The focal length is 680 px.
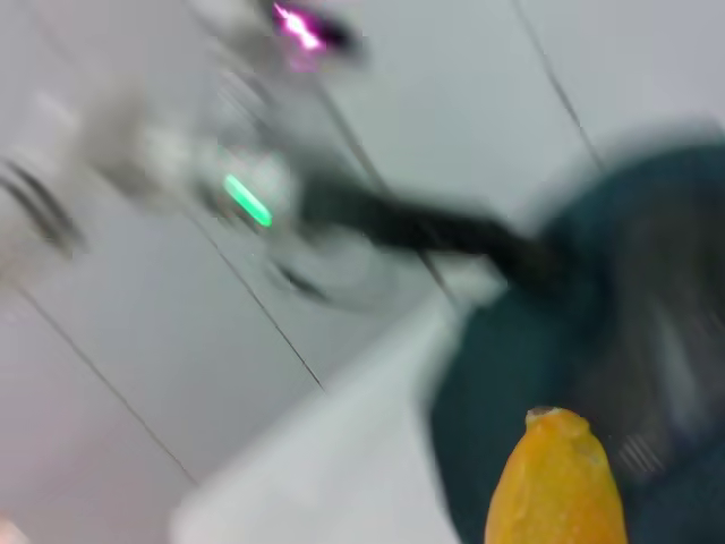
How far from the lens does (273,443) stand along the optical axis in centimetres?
70.9

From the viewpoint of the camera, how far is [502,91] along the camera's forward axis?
0.73m

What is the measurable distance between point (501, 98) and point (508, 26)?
0.08m

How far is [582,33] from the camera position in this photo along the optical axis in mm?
610

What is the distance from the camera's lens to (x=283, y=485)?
642mm

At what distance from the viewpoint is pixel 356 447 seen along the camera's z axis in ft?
2.07

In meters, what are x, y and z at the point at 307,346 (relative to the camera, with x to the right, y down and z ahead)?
(-0.077, 0.089, 0.848)

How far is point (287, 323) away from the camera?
0.83 meters

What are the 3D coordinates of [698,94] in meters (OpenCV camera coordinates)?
(0.261, -0.143, 0.551)

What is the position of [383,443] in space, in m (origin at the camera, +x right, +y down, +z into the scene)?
(0.012, 0.151, 0.611)

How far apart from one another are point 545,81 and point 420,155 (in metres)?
0.16

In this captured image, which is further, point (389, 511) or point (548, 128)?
point (548, 128)

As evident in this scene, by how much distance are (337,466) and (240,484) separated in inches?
4.68

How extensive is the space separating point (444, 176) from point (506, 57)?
0.487 ft

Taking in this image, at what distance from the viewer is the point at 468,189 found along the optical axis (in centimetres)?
79.7

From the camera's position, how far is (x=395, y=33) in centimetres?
73.7

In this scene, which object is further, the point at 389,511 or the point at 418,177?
the point at 418,177

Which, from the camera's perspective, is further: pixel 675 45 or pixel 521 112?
pixel 521 112

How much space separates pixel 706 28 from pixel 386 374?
409 millimetres

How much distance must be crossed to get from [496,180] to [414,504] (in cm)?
39.3

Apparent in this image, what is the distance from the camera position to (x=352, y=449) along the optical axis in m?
0.63
